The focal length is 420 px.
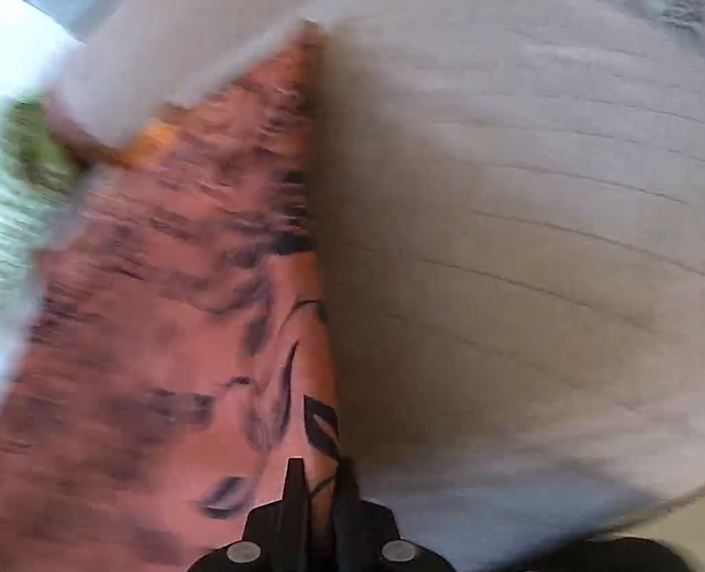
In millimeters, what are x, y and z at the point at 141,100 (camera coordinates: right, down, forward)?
(-349, -338, 613)

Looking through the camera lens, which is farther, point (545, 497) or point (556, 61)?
point (556, 61)

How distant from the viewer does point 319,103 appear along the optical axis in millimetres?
351

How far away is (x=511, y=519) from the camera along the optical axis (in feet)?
0.528

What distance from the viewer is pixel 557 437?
0.551 ft

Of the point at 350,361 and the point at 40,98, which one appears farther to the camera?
the point at 40,98

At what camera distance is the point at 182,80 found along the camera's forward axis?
60.1 centimetres

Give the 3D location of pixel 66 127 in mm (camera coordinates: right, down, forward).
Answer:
(-521, -328, 623)

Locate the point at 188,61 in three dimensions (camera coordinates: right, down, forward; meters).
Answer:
(-0.252, -0.379, 0.583)

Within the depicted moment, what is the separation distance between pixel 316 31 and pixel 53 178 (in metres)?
0.537

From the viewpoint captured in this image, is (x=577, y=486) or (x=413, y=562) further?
(x=577, y=486)

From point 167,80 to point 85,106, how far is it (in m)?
0.172

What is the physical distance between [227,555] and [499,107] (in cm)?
28.3

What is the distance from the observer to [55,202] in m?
0.616

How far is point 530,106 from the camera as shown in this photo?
0.242 metres

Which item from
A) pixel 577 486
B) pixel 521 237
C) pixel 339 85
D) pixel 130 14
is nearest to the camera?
pixel 577 486

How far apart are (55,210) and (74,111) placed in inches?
7.52

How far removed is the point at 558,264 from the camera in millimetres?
199

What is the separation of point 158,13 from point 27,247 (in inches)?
19.42

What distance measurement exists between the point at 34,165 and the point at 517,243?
80.9 cm

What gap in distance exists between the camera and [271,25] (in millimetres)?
535

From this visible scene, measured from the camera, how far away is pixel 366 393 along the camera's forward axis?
0.219 meters

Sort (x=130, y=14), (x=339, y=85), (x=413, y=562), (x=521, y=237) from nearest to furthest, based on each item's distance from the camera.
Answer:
(x=413, y=562) → (x=521, y=237) → (x=339, y=85) → (x=130, y=14)
